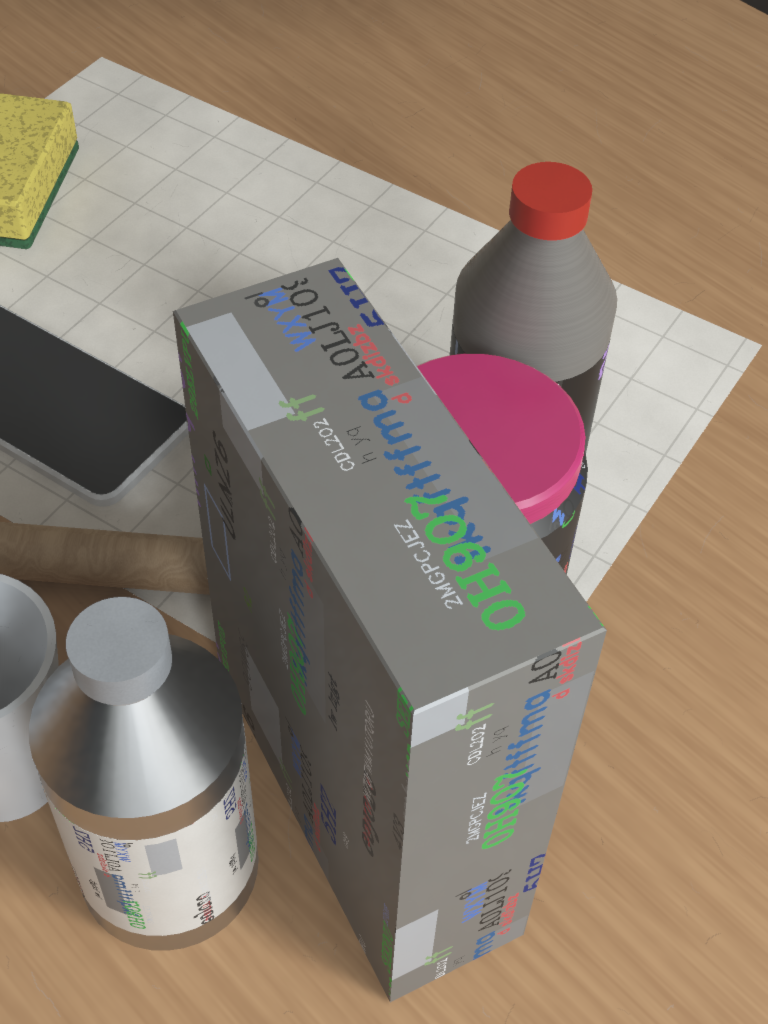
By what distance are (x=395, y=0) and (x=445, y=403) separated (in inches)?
19.23

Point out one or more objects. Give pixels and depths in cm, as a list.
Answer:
- bottle (147, 777): 42.5 cm

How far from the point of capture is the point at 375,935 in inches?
19.09

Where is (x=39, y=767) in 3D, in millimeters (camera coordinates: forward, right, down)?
(437, -109, 81)

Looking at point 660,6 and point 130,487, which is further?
point 660,6

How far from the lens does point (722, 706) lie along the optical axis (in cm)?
58.6

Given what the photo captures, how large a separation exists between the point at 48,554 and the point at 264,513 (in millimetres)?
218

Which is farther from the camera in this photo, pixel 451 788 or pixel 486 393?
pixel 486 393

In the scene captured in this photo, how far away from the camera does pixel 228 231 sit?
765 millimetres

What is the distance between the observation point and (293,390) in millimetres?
406

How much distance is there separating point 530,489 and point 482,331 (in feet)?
0.264

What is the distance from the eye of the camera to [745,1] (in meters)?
0.918

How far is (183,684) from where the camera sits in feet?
1.409

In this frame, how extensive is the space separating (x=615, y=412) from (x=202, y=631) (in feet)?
0.771

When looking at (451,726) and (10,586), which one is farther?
(10,586)

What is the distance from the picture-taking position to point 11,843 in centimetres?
54.0

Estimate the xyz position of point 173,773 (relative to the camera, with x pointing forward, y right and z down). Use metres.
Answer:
(0.428, -0.065, 0.081)

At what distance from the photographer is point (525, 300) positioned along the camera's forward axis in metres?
0.533
